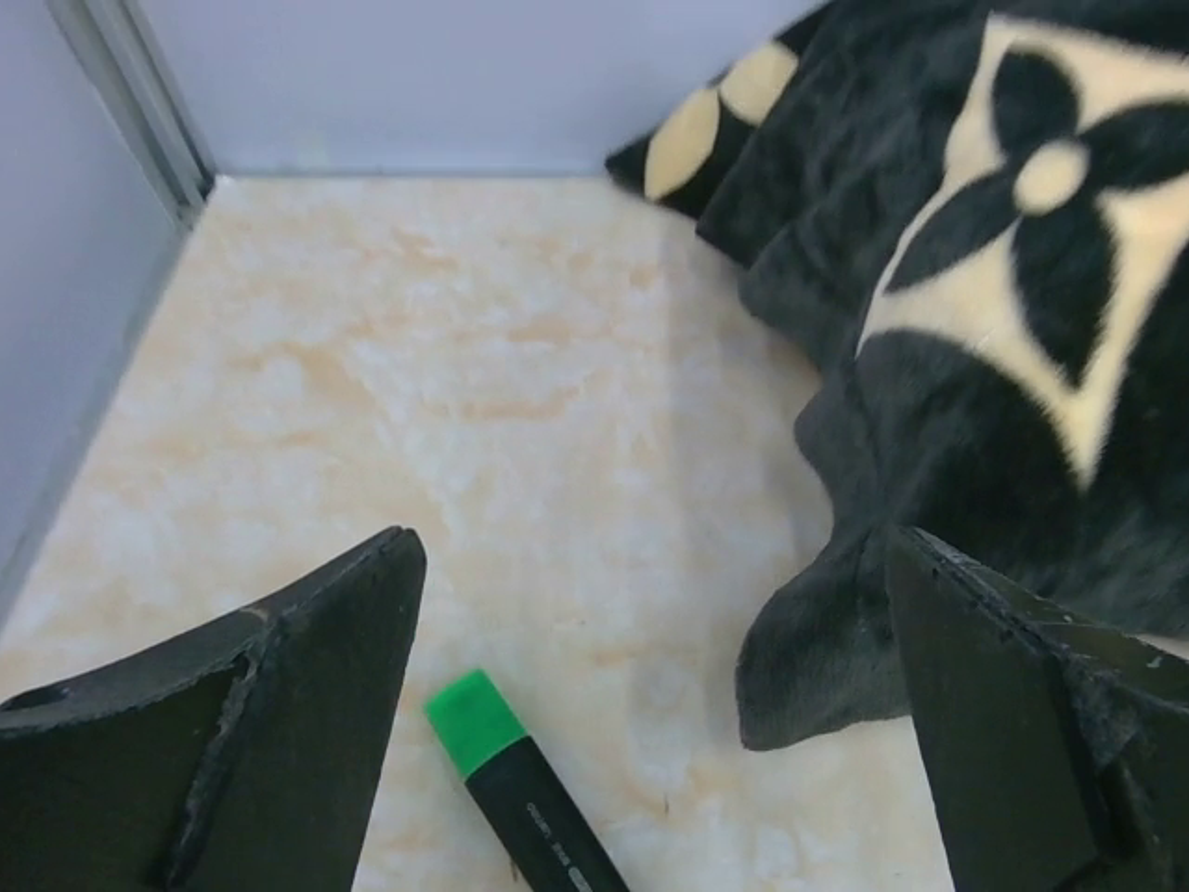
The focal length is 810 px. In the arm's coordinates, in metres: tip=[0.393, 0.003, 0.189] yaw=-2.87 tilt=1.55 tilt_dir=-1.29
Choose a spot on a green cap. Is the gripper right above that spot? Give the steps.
Green cap: at (472, 716)
Spot straight below the gripper: (651, 809)
Gap right in the picture ≈ -0.064 m
Gap up in the picture ≈ 0.027 m
Picture right, in the arm's axes = (cos(yaw), sin(yaw)) = (cos(-2.87), sin(-2.87)) = (-0.963, -0.268)
Picture up, in the arm's axes = (-sin(yaw), cos(yaw)) = (0.268, -0.963)
Move = gap right × picture right + gap up × picture up = -0.064 × (-0.963, -0.268) + 0.027 × (0.268, -0.963) = (0.069, -0.009) m
New position = tip + move = (0.393, 0.003) + (0.069, -0.009) = (0.462, -0.006) m
Distance to move = √(0.069² + (-0.009)²) = 0.070 m
Lined up (within 0.02 m)? 0.070 ≥ 0.02, so no
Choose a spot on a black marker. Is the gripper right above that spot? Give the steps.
Black marker: at (504, 770)
Spot straight below the gripper: (651, 809)
Gap right in the picture ≈ -0.050 m
Gap up in the picture ≈ 0.009 m
Picture right, in the arm's axes = (cos(yaw), sin(yaw)) = (cos(-2.87), sin(-2.87)) = (-0.963, -0.268)
Picture up, in the arm's axes = (-sin(yaw), cos(yaw)) = (0.268, -0.963)
Move = gap right × picture right + gap up × picture up = -0.050 × (-0.963, -0.268) + 0.009 × (0.268, -0.963) = (0.051, 0.005) m
New position = tip + move = (0.393, 0.003) + (0.051, 0.005) = (0.444, 0.008) m
Distance to move = √(0.051² + 0.005²) = 0.051 m
Lined up (within 0.02 m)? 0.051 ≥ 0.02, so no
